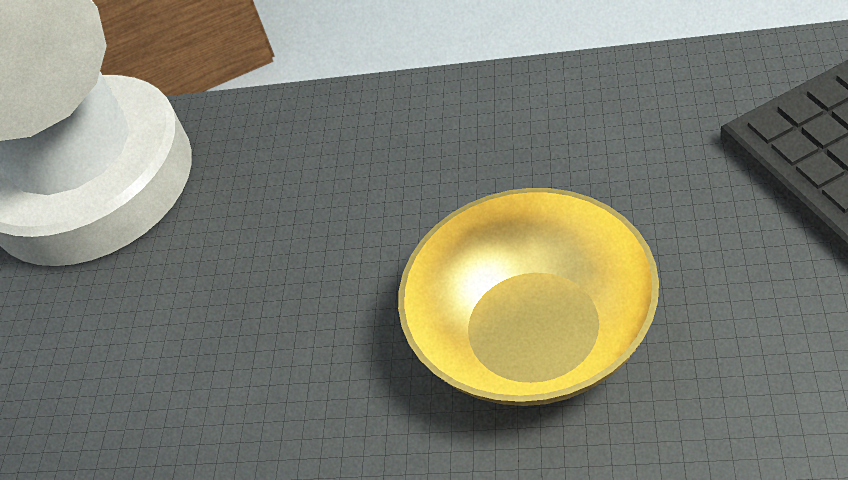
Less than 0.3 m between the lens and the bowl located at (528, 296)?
No.
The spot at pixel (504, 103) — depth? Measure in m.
About 0.606 m.
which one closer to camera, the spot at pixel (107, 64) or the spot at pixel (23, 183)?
The nearer one is the spot at pixel (23, 183).
